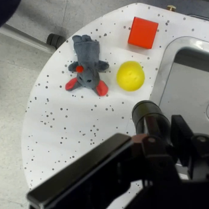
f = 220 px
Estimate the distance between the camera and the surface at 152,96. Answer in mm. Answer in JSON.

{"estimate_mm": 292}

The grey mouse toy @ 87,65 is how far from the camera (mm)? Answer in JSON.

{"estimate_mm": 254}

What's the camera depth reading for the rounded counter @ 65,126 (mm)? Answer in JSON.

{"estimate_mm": 313}

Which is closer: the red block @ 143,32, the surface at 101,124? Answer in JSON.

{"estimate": "red block @ 143,32"}

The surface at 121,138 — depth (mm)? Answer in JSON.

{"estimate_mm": 123}

